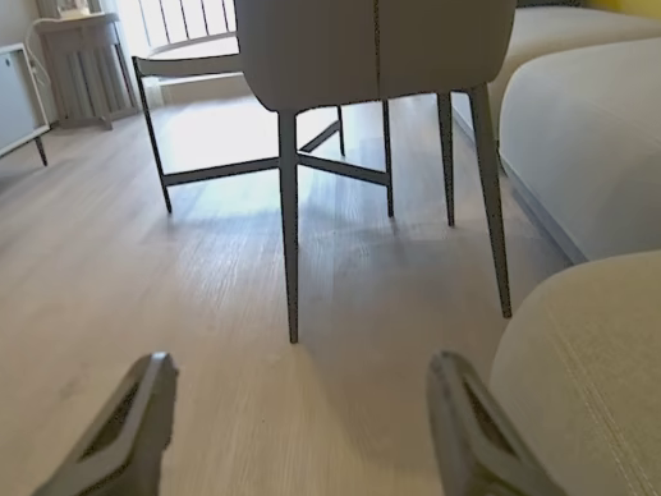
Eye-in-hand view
The spot at pixel [431, 145] has a depth from the camera of 2.21 m.
The estimated depth of the spot at pixel [422, 160] from the camera is 2.06 m.
From where the picture was taken, the spot at pixel [59, 379] is about 1.15 m away.
The spot at pixel [489, 50] is at a depth of 0.98 m.
